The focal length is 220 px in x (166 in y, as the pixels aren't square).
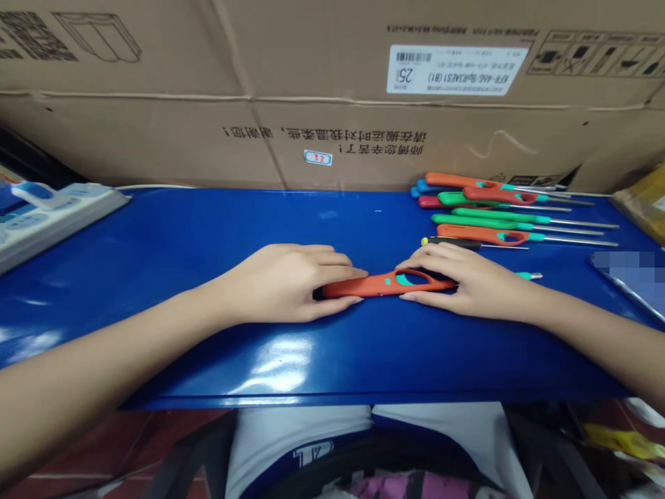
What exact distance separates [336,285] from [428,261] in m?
0.11

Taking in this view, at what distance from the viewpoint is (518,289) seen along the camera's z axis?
0.18 meters

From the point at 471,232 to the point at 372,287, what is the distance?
0.19m

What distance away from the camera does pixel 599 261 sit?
0.786ft

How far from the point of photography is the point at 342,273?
0.21m

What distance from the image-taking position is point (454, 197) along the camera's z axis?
32.5 centimetres

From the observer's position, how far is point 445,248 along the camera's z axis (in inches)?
9.37

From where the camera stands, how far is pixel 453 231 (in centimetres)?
30.0

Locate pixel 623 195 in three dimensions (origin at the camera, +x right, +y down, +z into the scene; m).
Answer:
(0.513, -0.126, 0.315)

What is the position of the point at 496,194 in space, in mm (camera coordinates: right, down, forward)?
(258, -115, 312)

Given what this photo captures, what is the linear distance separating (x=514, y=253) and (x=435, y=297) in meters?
0.17

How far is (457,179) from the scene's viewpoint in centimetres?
33.7

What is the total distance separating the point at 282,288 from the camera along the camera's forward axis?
0.624 ft

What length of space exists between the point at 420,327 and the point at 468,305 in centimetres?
6.1

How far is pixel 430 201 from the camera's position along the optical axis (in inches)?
13.91

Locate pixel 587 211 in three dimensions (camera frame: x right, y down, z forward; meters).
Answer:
(0.463, -0.091, 0.335)

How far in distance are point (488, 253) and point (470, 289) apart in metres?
0.12

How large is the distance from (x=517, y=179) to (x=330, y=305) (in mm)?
436
